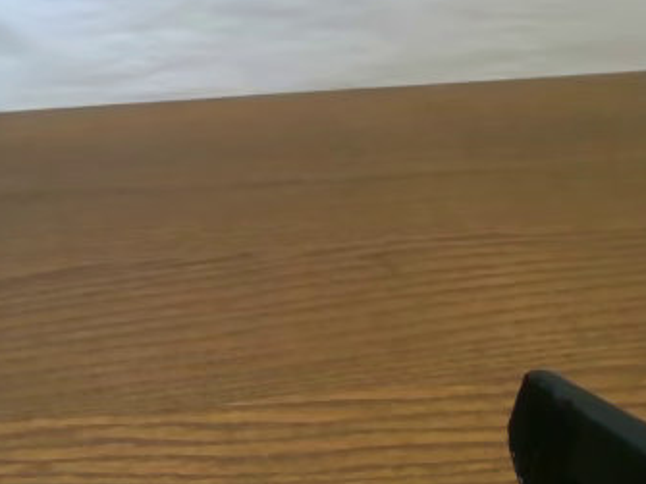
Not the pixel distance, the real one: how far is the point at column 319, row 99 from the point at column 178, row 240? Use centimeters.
~26 centimetres

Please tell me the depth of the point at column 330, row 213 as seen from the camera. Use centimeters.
~46 centimetres

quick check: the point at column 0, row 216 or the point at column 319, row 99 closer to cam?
the point at column 0, row 216

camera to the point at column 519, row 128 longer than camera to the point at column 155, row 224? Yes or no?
yes

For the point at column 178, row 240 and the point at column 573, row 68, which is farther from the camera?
the point at column 573, row 68

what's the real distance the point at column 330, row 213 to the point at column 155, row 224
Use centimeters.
~12 centimetres

